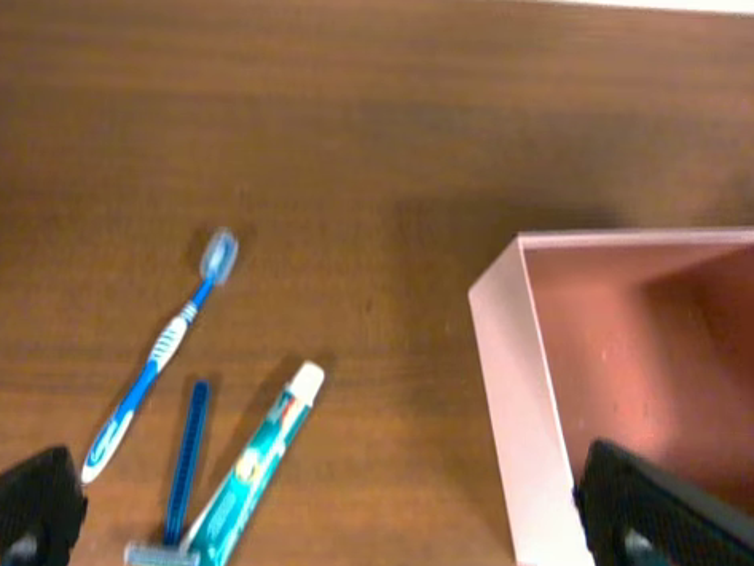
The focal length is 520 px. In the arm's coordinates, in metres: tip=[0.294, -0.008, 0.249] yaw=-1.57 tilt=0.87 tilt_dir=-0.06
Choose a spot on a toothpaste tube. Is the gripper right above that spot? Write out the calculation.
Toothpaste tube: at (214, 533)
Spot straight below the gripper: (301, 501)
Gap right in the image ≈ -0.052 m
Gap up in the image ≈ -0.018 m
Image right, in the arm's axes = (cos(yaw), sin(yaw)) = (cos(-1.57), sin(-1.57)) = (0.001, -1.000)
Image up, in the arm's axes = (-sin(yaw), cos(yaw)) = (1.000, 0.001)
Move = gap right * image right + gap up * image up = -0.052 * (0.001, -1.000) + (-0.018) * (1.000, 0.001) = (-0.018, 0.052) m
New position = tip + move = (0.294, -0.008) + (-0.018, 0.052) = (0.276, 0.044) m
Length of the move = sqrt((-0.018)^2 + 0.052^2) = 0.055 m
Lined up (within 0.02 m)? 0.055 >= 0.02, so no
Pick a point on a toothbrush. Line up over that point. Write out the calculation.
Toothbrush: at (222, 252)
Spot straight below the gripper: (301, 501)
Gap right in the image ≈ -0.063 m
Gap up in the image ≈ 0.165 m
Image right, in the arm's axes = (cos(yaw), sin(yaw)) = (cos(-1.57), sin(-1.57)) = (0.001, -1.000)
Image up, in the arm's axes = (-sin(yaw), cos(yaw)) = (1.000, 0.001)
Move = gap right * image right + gap up * image up = -0.063 * (0.001, -1.000) + 0.165 * (1.000, 0.001) = (0.165, 0.063) m
New position = tip + move = (0.294, -0.008) + (0.165, 0.063) = (0.459, 0.055) m
Length of the move = sqrt(0.165^2 + 0.063^2) = 0.177 m
Lined up already (within 0.02 m)? 0.177 >= 0.02, so no
